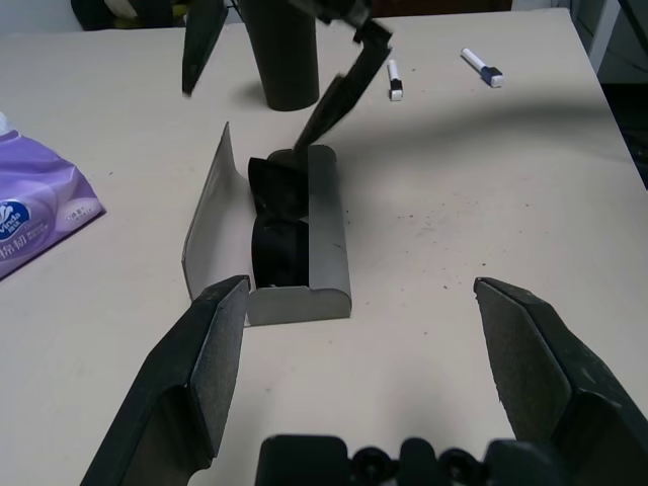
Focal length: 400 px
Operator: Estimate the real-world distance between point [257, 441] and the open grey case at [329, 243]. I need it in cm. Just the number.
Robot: 10.8
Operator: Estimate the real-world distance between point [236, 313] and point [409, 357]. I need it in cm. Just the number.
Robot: 11.3
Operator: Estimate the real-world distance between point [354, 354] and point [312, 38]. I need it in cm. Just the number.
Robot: 33.1
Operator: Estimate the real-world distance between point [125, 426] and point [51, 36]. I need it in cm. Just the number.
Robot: 111.7
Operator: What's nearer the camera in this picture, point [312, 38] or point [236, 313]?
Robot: point [236, 313]
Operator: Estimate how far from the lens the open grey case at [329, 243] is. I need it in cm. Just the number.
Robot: 22.8
